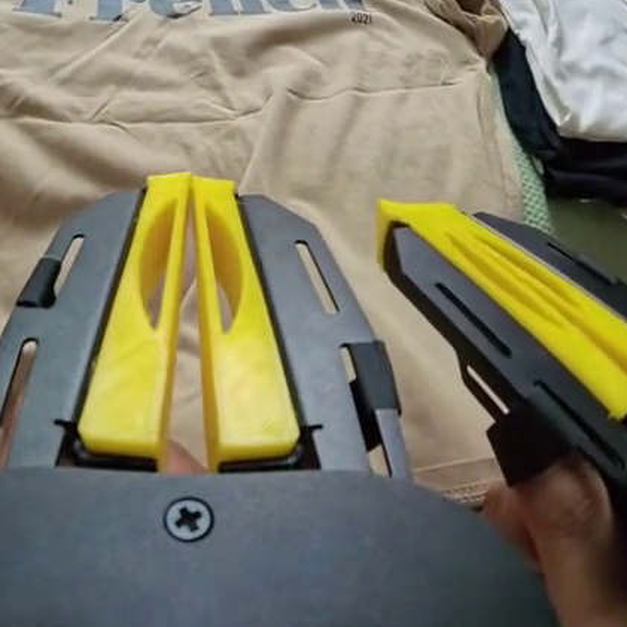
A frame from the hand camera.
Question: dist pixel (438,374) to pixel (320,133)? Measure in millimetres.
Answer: 193 millimetres

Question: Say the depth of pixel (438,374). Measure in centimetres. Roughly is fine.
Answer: 26 centimetres

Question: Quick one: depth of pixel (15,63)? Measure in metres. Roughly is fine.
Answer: 0.23 metres

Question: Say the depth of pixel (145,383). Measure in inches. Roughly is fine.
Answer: 3 inches

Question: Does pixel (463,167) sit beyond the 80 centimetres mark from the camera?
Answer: No

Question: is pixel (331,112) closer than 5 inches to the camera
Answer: No

